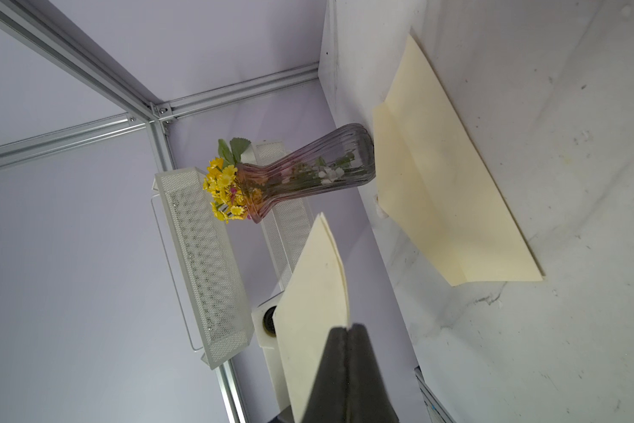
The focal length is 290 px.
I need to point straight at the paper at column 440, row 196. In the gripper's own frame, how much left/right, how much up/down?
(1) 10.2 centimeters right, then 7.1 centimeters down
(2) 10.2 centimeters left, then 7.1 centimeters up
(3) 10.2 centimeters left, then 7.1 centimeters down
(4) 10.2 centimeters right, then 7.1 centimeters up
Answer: 1
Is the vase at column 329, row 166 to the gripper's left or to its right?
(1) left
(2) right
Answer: 1
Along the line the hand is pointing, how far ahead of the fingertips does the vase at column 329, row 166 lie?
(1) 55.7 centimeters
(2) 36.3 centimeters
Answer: 2
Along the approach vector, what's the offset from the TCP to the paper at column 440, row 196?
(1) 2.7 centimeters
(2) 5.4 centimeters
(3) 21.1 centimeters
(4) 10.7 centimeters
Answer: 3
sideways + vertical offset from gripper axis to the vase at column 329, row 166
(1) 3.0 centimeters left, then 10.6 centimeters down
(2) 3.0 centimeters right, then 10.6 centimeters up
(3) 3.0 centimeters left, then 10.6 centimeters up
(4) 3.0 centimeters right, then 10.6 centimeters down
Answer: 1
